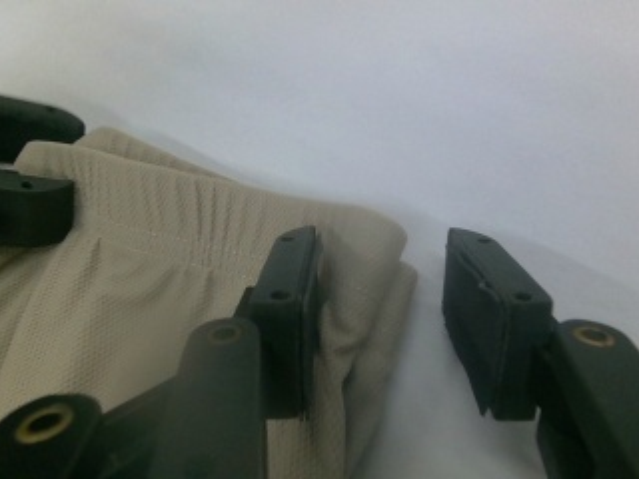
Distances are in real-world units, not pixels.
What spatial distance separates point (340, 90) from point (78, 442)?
12.7cm

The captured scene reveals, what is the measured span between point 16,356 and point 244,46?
13.2cm

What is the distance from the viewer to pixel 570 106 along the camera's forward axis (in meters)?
0.124

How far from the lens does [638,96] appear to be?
4.72 inches

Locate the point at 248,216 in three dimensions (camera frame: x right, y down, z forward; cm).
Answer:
(-1.8, -0.6, 11.4)

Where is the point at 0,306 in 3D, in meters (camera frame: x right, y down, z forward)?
(-0.085, 0.018, 0.119)

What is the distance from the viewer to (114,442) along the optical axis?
0.060 m

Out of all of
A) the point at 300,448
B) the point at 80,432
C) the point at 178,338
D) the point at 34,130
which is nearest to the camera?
the point at 80,432

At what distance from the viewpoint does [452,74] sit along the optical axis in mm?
141

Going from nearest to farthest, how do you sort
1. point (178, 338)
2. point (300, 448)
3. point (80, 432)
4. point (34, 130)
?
1. point (80, 432)
2. point (300, 448)
3. point (178, 338)
4. point (34, 130)

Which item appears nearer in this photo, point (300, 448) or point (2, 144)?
point (300, 448)

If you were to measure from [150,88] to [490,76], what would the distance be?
0.422ft

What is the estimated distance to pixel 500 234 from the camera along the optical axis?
11.2 cm

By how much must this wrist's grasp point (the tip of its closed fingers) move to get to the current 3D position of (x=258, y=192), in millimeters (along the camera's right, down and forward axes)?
(-31, -21, 4)

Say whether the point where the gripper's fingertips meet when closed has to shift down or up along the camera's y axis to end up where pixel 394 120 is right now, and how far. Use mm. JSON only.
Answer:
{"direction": "up", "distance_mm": 47}

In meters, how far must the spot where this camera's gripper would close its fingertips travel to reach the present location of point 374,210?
0.017

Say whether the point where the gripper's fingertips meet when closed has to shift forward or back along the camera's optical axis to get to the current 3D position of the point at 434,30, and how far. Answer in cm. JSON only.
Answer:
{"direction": "forward", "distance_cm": 4.1}

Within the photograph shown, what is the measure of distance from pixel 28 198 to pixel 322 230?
0.250 feet

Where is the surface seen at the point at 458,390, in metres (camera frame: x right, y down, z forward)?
(0.034, 0.037, 0.105)

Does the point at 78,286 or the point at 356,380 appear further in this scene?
the point at 78,286

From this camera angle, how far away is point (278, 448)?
3.35 inches

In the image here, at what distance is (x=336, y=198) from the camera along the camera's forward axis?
12.2 centimetres

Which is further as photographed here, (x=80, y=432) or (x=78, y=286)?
(x=78, y=286)

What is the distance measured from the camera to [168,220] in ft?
0.392

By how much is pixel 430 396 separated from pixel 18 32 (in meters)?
0.258

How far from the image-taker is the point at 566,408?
61mm

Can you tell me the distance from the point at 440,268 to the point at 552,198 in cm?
4.3
